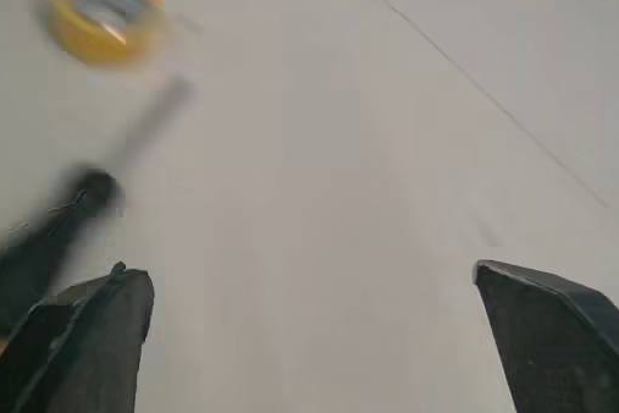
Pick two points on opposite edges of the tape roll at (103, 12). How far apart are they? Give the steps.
Physical size ≈ 4.8 cm
Edges: (53, 12), (162, 12)
Apparent size = 162 − 53 = 109 px
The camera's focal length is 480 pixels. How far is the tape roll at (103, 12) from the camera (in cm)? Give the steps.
Distance from the camera = focal length × physical size ÷ apparent size = 480 × 4.8 ÷ 109 = 21.1 cm
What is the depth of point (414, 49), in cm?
33.5
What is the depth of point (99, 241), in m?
0.180
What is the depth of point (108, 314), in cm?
7.5
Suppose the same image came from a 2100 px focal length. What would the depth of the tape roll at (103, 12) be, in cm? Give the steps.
Distance from the camera = focal length × physical size ÷ apparent size = 2100 × 4.8 ÷ 109 = 92.5 cm
